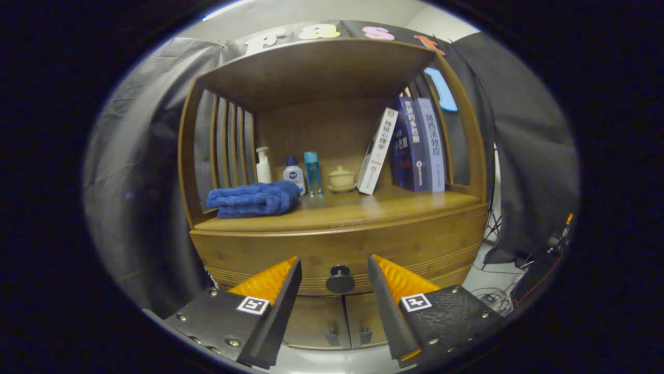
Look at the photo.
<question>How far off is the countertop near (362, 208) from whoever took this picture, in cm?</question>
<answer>Estimated at 28 centimeters.</answer>
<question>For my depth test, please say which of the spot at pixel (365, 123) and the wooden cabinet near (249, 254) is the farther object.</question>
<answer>The more distant is the spot at pixel (365, 123).</answer>
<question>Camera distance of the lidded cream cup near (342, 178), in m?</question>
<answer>That's 0.46 meters.</answer>
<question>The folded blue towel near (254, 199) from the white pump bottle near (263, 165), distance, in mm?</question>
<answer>They're about 250 millimeters apart.</answer>
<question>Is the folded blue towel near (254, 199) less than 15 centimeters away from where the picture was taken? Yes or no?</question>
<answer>no</answer>
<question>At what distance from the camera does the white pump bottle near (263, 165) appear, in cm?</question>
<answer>The camera is 48 centimeters from the white pump bottle near (263, 165).</answer>
